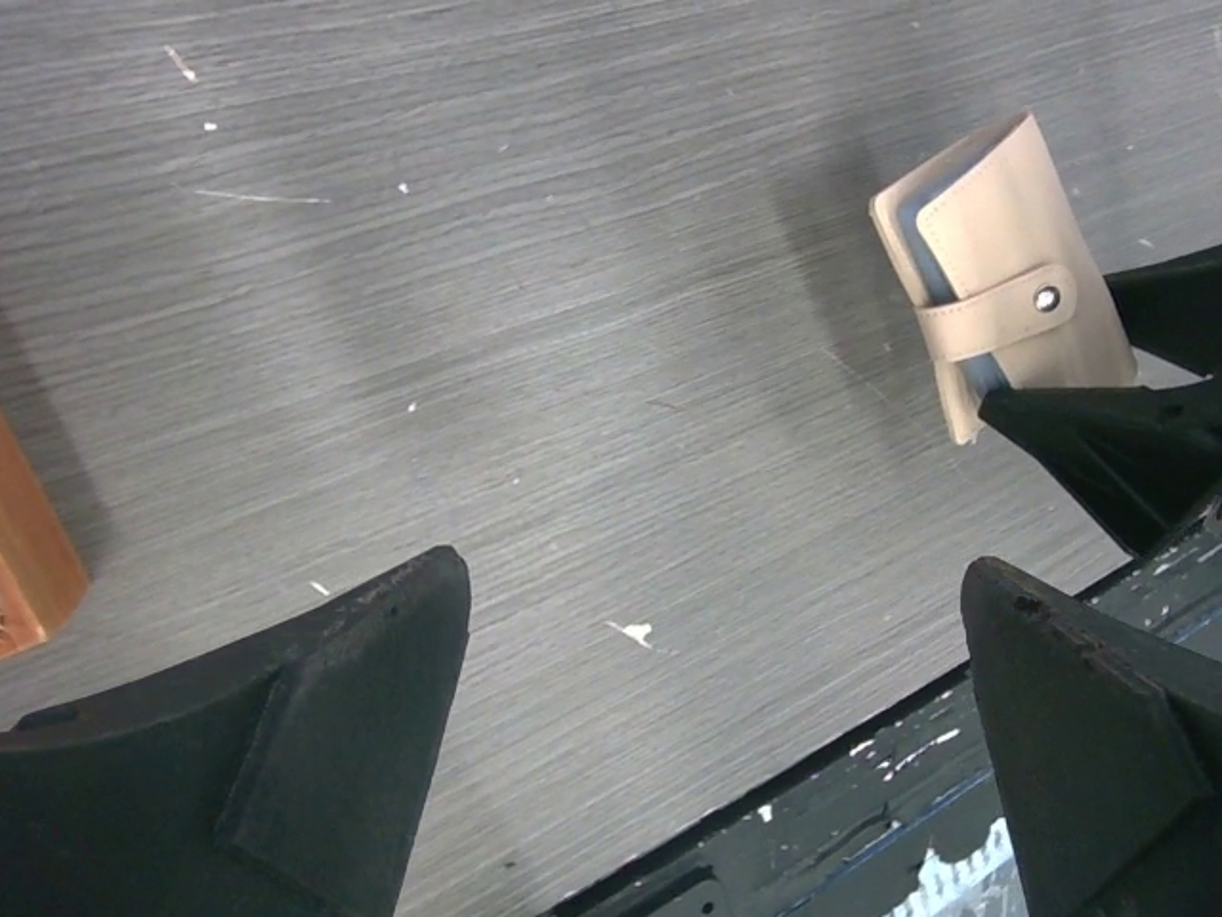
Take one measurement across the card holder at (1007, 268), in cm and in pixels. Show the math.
Actual size ~ 9.0 cm
Opposite edges: (952, 146), (1039, 387)
Apparent size = sqrt((1039 - 952)**2 + (387 - 146)**2) = 256 px
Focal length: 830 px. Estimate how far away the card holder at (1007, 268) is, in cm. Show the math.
Depth = focal length * actual size / apparent size = 830 * 9.0 / 256 = 29.2 cm
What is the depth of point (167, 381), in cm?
25.0
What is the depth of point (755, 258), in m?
0.334
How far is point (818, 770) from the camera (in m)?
0.397
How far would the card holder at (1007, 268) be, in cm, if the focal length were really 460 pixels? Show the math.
Depth = focal length * actual size / apparent size = 460 * 9.0 / 256 = 16.2 cm
